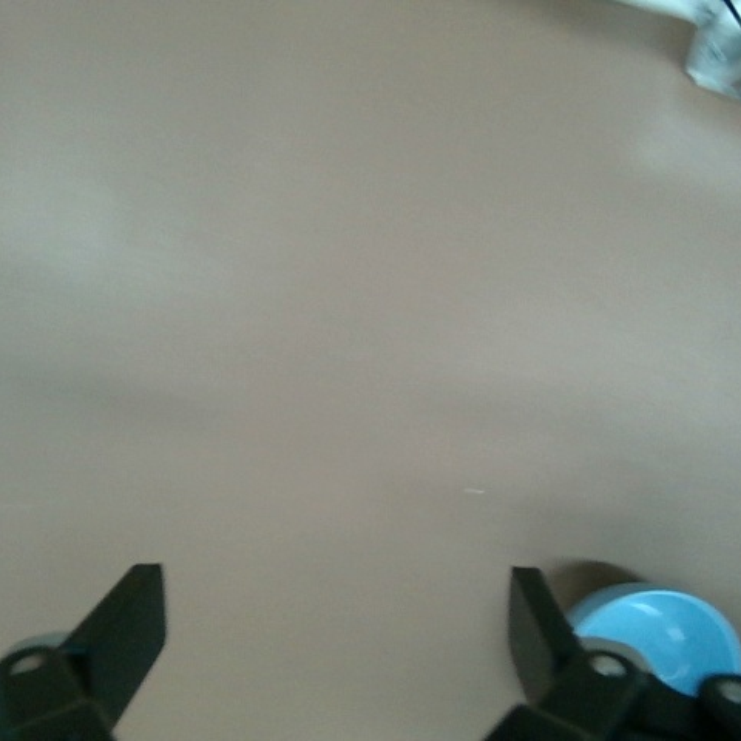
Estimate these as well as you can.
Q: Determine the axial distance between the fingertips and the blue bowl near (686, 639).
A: Approx. 0.272 meters.
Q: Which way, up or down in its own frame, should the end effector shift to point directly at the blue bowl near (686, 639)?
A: Down.
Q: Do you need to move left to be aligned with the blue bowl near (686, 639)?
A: no
